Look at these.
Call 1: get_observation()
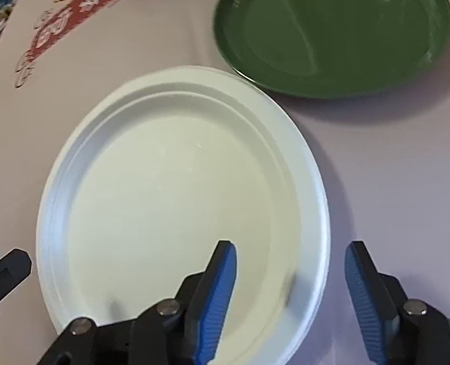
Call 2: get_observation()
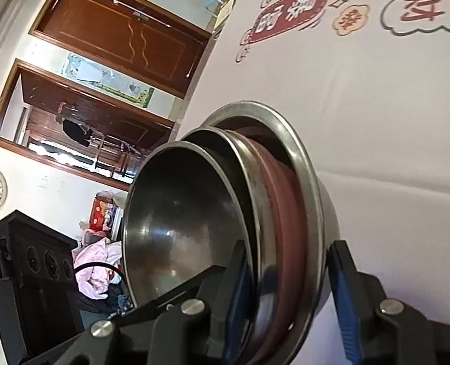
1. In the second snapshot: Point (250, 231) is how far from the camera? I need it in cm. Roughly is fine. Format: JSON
{"value_cm": 11}
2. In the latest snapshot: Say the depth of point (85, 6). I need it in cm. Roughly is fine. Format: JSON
{"value_cm": 294}
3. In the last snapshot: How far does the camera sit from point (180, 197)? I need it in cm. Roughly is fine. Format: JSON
{"value_cm": 17}
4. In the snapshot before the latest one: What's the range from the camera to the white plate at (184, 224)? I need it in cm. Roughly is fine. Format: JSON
{"value_cm": 19}
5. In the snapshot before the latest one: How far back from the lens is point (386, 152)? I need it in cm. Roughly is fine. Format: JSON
{"value_cm": 16}
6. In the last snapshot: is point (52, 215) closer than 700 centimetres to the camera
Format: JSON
{"value": true}
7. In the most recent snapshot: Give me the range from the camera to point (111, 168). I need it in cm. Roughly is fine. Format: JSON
{"value_cm": 431}
